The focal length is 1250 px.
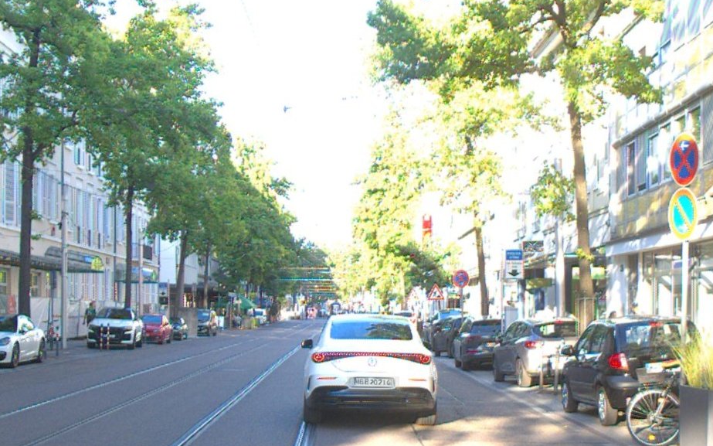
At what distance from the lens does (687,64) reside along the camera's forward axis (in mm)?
31307

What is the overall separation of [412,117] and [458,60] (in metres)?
15.9

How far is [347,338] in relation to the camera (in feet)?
53.2

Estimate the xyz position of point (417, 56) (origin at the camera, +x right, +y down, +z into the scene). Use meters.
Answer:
(1.17, -3.01, 24.10)

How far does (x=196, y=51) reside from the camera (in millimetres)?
42948

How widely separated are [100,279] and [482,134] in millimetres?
40028

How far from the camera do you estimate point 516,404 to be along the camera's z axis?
21.7m

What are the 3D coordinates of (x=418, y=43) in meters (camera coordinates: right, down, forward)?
(1.18, -3.25, 24.05)

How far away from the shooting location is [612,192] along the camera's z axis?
38981mm

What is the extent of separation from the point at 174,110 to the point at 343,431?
25.7m

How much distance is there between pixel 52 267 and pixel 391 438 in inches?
1763

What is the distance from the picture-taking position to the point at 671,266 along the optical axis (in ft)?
107

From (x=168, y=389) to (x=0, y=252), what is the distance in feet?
85.8

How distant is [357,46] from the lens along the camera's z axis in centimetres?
4004

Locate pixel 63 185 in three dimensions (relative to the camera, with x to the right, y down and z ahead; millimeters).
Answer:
(-15168, -1843, 65120)

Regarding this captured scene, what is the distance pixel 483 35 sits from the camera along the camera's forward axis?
76.5 ft

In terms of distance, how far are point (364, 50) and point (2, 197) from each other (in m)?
20.9

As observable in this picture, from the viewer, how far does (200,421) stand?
17080 mm
